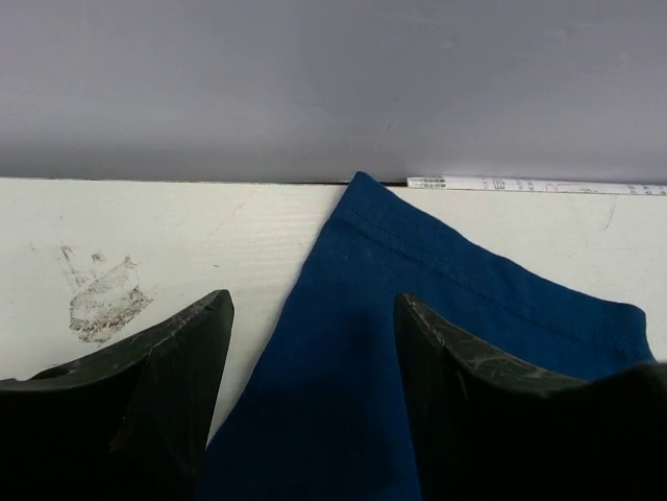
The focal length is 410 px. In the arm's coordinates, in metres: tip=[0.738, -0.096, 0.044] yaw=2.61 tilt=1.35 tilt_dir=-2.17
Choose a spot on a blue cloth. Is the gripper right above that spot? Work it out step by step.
Blue cloth: at (316, 428)
Spot straight below the gripper: (303, 310)
Error right in the picture: about 0.006 m
Error up in the picture: about -0.043 m
Picture right, in the arm's axes = (cos(yaw), sin(yaw)) = (cos(2.61), sin(2.61)) = (-0.862, 0.507)
Picture up, in the arm's axes = (-sin(yaw), cos(yaw)) = (-0.507, -0.862)
Move = error right * picture right + error up * picture up = 0.006 * (-0.862, 0.507) + (-0.043) * (-0.507, -0.862) = (0.017, 0.040) m
New position = tip + move = (0.738, -0.096) + (0.017, 0.040) = (0.755, -0.056) m
Distance to move = sqrt(0.017^2 + 0.040^2) = 0.043 m
Lined up (within 0.02 m)? 0.043 >= 0.02, so no
